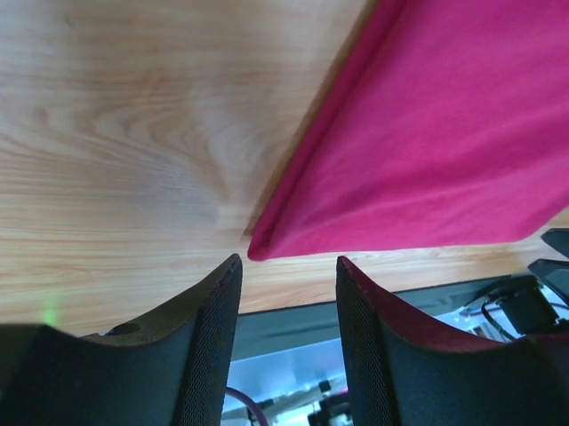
Query: What's the camera depth reading for point (x=188, y=91) in cm? Leave out the unit.
Result: 9.8
Query: Estimate how far from the lens point (x=147, y=144) is. I need it in cm. Leave out the unit.
Result: 10.8
Query: Compare the depth of point (x=230, y=202) and point (x=156, y=137); which is closer to the camera?
Result: point (x=156, y=137)
Query: By what amount is point (x=71, y=330) deeper than point (x=99, y=241) in cm? Leave out the unit.
Result: 6.1
